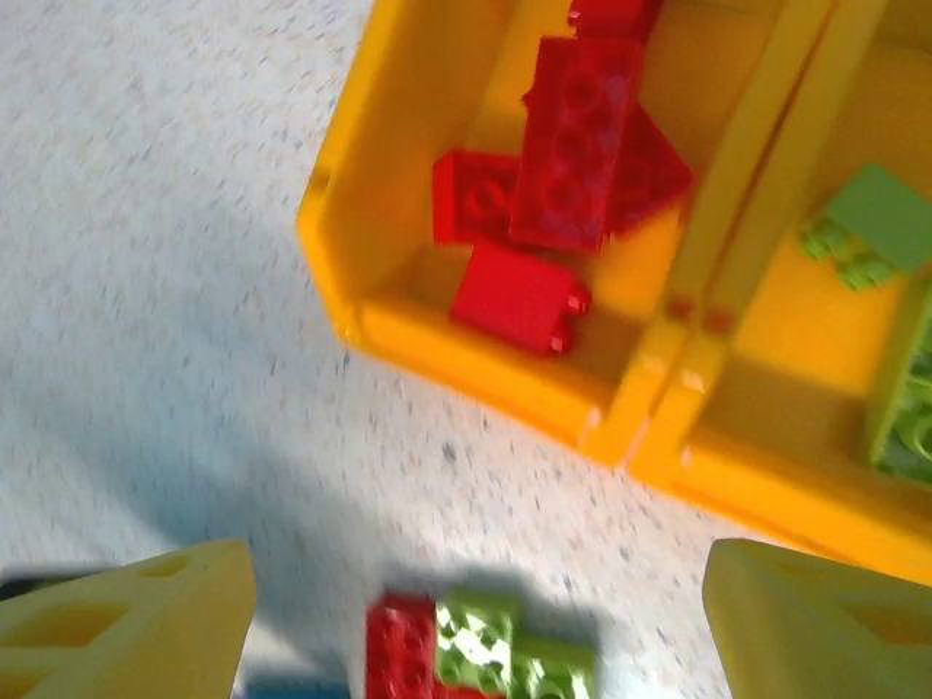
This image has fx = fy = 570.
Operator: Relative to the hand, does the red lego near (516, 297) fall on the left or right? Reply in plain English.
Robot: I'd say right.
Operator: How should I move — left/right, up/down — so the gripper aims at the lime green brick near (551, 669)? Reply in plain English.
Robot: Shift 3.0 centimetres right and 12.8 centimetres down.
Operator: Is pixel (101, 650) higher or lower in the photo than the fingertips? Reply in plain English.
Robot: In the photo, pixel (101, 650) appears lower than the fingertips.
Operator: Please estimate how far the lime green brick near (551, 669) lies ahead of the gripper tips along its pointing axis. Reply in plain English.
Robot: Around 7.1 centimetres forward.
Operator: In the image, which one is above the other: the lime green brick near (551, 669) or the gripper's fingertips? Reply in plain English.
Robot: The gripper's fingertips appear above the lime green brick near (551, 669) in the image.
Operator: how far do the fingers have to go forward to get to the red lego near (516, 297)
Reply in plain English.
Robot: Still 12.1 centimetres.
